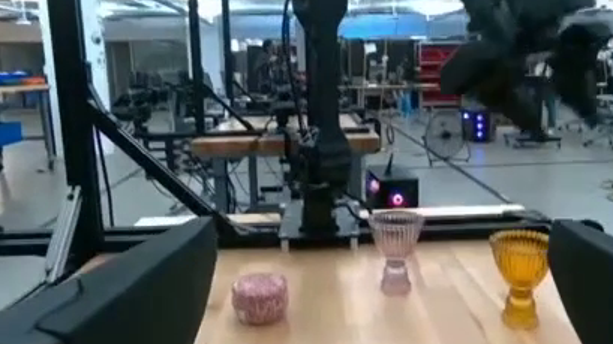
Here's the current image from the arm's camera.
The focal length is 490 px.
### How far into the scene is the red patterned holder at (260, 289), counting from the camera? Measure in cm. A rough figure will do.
53 cm.

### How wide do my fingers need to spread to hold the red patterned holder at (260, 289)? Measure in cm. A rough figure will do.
6 cm.

